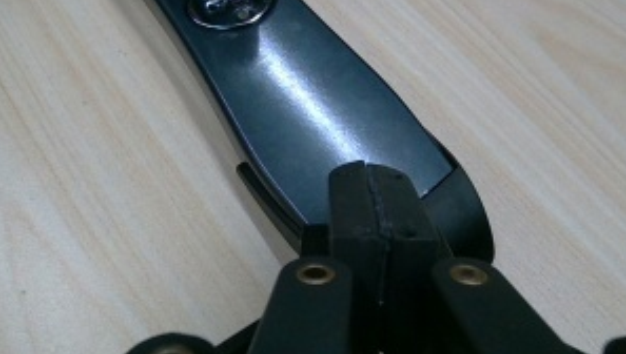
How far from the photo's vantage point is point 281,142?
0.122 metres

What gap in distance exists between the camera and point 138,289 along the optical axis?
0.118 metres

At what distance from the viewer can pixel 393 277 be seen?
0.242ft

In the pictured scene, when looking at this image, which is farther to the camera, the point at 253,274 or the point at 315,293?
the point at 253,274

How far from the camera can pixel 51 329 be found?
0.112m

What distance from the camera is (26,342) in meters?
0.111

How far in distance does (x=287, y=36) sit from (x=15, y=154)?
8.5 centimetres

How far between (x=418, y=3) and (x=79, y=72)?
0.395ft

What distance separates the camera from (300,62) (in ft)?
0.438

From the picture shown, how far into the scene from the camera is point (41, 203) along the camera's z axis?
126mm

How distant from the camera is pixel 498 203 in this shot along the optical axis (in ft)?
0.447

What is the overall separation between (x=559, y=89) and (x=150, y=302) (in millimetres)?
148

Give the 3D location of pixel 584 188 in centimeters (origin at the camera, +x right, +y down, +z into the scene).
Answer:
(8.5, 0.4, 14.1)

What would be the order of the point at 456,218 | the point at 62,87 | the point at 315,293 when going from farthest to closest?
the point at 62,87 → the point at 456,218 → the point at 315,293

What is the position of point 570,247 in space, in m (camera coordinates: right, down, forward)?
(0.075, 0.021, 0.132)

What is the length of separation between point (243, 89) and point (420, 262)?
0.250ft

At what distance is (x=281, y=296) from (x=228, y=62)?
3.39 inches

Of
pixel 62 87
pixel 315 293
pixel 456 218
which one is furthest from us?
pixel 62 87

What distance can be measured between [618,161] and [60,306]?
0.557ft

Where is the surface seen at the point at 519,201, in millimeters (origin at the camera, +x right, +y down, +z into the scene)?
(63, 7, 137)

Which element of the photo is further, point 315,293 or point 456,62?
point 456,62

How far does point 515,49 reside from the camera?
6.46 inches

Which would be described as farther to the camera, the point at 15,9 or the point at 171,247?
the point at 15,9
